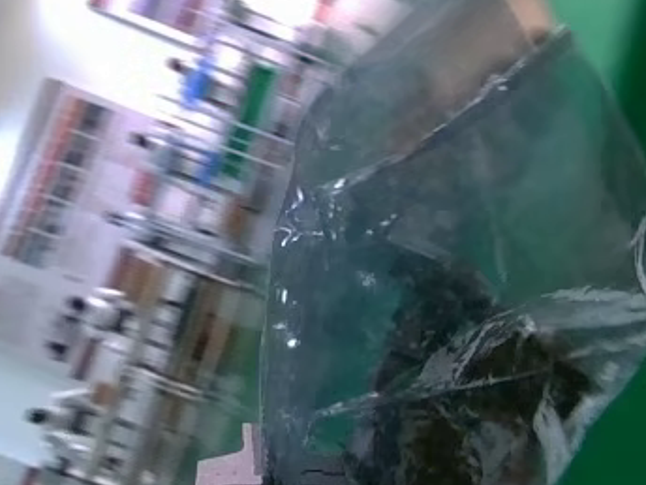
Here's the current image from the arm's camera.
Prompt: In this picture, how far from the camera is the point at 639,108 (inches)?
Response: around 33.2 inches

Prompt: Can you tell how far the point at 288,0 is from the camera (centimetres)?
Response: around 746.8 centimetres

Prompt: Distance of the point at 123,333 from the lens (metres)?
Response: around 6.957 metres

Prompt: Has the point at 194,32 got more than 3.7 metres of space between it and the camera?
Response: yes

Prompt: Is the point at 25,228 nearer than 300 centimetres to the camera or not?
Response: no

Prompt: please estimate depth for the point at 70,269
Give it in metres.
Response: around 7.373 metres

